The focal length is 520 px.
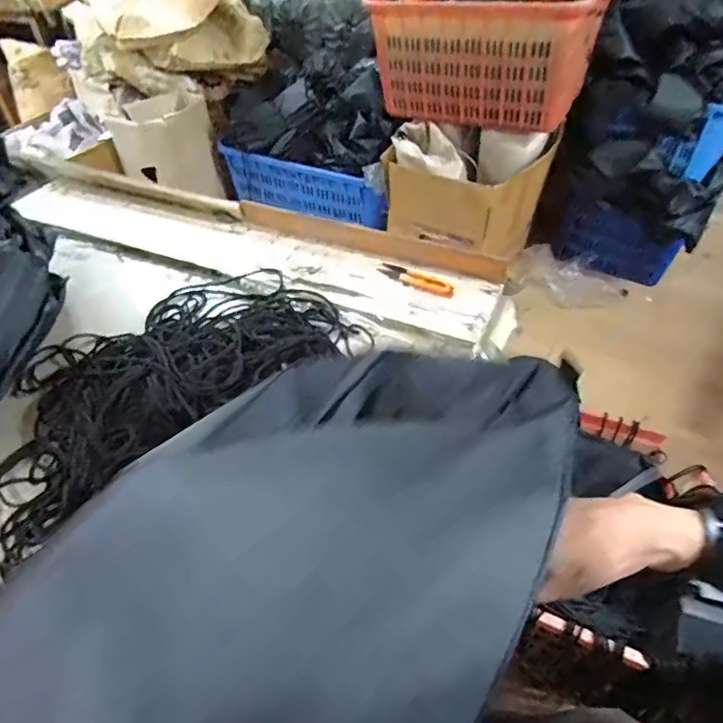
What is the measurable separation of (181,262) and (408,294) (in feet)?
1.005

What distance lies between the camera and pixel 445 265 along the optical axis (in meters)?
0.627

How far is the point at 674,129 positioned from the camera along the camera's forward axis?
1327mm

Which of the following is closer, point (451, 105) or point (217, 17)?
point (451, 105)

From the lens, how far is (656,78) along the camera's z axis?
4.150ft

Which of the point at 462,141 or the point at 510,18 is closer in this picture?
the point at 510,18

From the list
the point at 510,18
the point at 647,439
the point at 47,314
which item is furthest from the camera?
the point at 510,18

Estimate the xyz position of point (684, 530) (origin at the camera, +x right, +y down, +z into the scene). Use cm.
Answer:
(18.8, 9.8, 30.3)

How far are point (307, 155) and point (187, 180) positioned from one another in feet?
1.259

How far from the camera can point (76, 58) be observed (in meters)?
1.659

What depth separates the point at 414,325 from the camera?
572 millimetres

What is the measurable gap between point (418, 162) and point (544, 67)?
0.360 meters

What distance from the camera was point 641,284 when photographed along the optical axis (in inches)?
66.93

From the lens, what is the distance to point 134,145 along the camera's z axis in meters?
1.550

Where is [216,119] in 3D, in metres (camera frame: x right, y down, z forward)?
(-0.510, -0.852, 1.835)

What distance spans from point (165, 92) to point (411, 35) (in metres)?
0.834

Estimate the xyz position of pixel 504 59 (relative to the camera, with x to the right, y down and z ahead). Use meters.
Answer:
(0.338, -0.716, 1.242)

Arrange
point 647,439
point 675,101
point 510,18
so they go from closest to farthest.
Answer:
1. point 647,439
2. point 510,18
3. point 675,101

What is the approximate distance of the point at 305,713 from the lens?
0.834 feet

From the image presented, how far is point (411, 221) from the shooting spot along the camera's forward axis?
1.540 m

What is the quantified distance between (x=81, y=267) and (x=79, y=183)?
22.2cm

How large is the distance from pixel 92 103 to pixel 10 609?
1922 millimetres

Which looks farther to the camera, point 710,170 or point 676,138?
point 710,170
